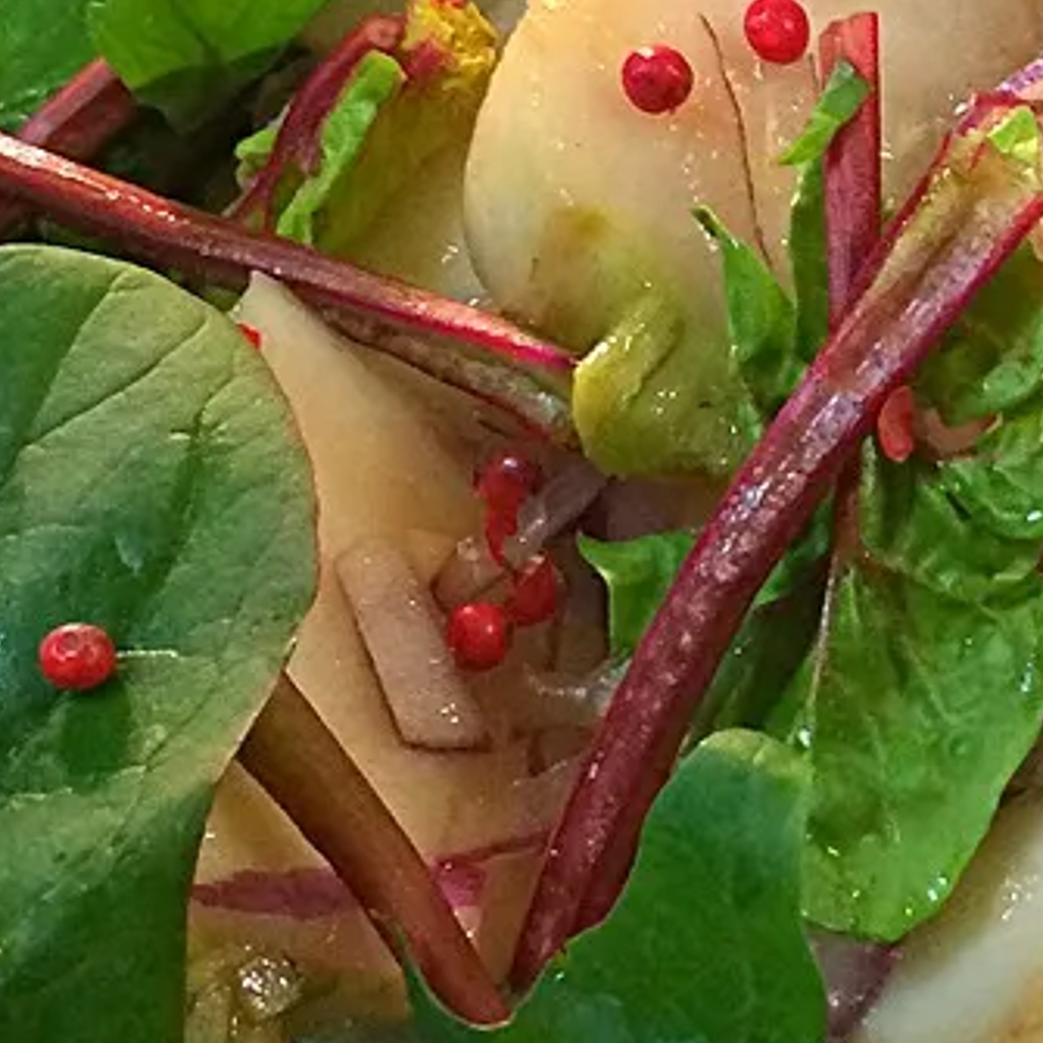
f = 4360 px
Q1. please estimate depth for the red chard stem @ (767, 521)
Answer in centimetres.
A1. It's 24.2 centimetres away.

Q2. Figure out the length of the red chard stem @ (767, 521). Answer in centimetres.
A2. Roughly 5.4 centimetres.

